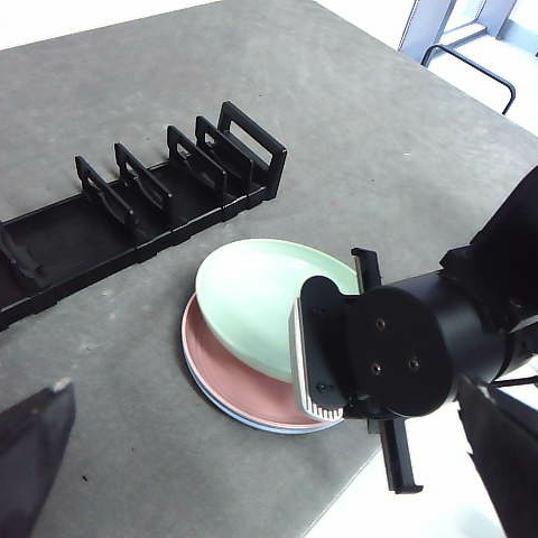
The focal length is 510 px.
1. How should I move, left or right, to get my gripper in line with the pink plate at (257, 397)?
left
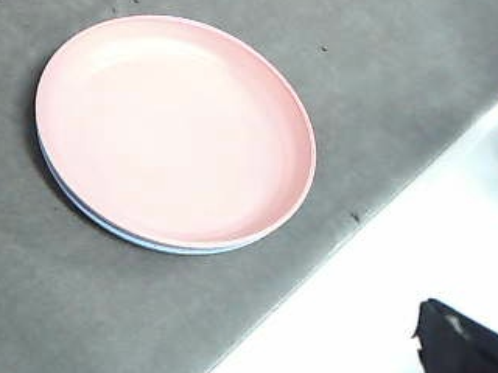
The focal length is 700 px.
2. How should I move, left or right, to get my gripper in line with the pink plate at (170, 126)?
right
